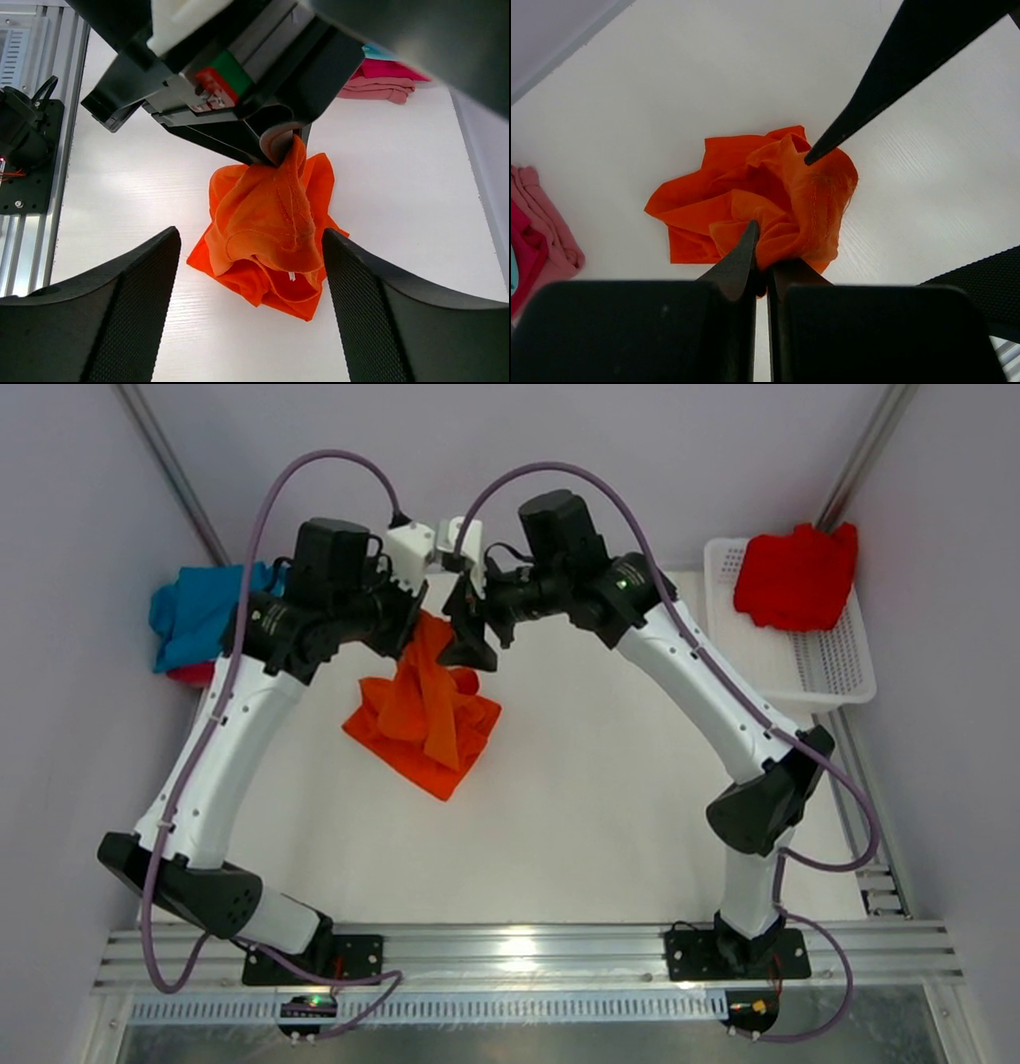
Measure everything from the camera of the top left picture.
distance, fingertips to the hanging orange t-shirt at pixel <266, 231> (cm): 0.8
